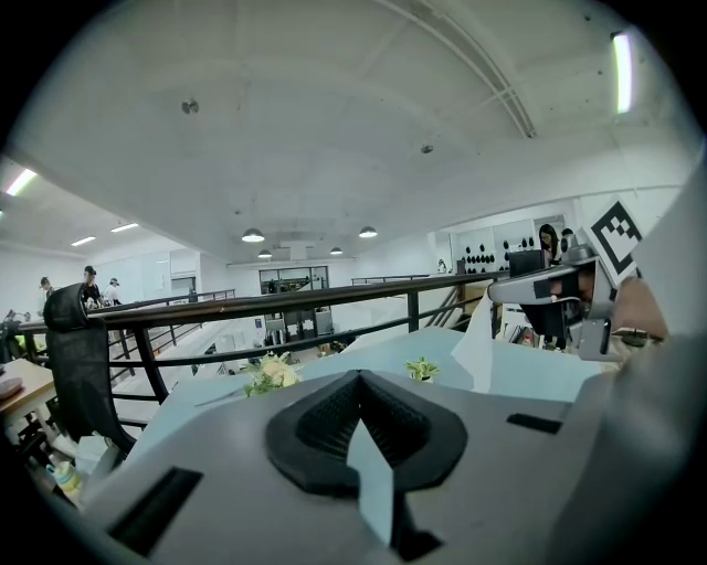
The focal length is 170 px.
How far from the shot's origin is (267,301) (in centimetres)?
61.1

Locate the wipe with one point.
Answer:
(485, 348)

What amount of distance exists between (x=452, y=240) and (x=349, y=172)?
3858 mm

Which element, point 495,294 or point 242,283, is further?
point 242,283

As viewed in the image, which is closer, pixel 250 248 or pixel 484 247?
pixel 484 247

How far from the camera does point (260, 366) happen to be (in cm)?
40.7

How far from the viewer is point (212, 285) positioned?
4.377 metres

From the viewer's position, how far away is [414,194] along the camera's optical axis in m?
3.922

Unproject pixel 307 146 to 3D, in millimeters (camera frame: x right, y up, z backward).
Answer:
(-884, 2526, -2444)

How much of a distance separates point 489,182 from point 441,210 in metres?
1.238

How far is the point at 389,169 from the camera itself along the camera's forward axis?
3.316m

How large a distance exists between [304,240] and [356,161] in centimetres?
369.2

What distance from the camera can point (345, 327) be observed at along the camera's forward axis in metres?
7.281

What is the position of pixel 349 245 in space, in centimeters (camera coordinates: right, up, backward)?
(-27.5, 160.2, -662.3)

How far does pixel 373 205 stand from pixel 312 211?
75.97 inches

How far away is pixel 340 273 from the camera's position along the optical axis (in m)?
6.621

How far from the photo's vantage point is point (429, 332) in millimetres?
792

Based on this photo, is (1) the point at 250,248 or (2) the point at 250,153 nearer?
(2) the point at 250,153
